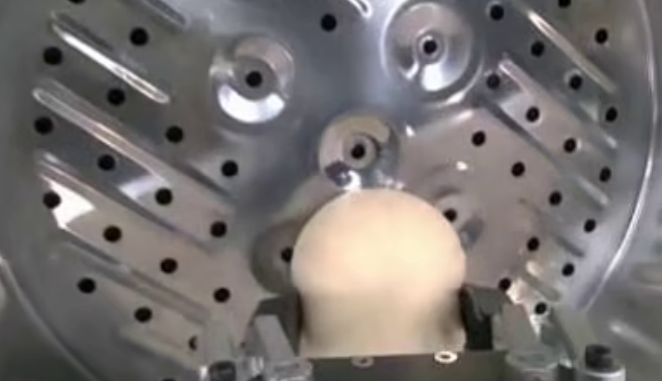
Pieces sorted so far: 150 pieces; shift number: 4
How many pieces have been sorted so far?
150 pieces
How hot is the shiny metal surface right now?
Can't tell from the photo
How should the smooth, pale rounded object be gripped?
Gently, with even pressure on both sides
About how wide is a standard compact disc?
About 12 cm
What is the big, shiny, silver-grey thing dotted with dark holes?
A round perforated metal panel
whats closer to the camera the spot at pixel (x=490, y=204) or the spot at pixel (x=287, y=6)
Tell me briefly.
The spot at pixel (x=287, y=6) sits closer.
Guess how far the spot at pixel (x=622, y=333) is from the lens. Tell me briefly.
About 25 cm.
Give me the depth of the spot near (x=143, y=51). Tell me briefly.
Estimated at 21 cm.
